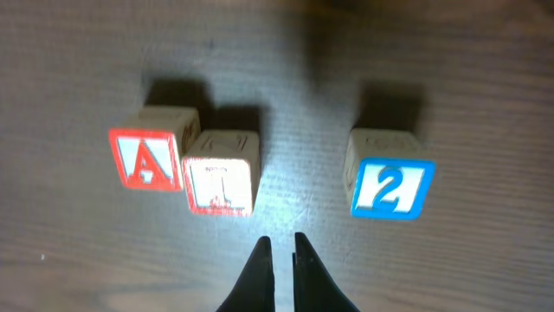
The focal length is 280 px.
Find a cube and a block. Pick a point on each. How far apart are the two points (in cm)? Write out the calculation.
Cube: at (222, 157), depth ≈ 11.9 cm
Block: at (389, 172), depth ≈ 11.3 cm
Difference across the image ≈ 6.9 cm
Depth difference = 11.9 - 11.3 = 0.6 cm
Straight-line distance = √(difference across the image² + depth difference²) = √(6.9² + 0.6²) = 6.9 cm
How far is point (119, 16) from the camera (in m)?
0.122
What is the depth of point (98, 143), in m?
0.153
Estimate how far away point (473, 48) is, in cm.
11.6
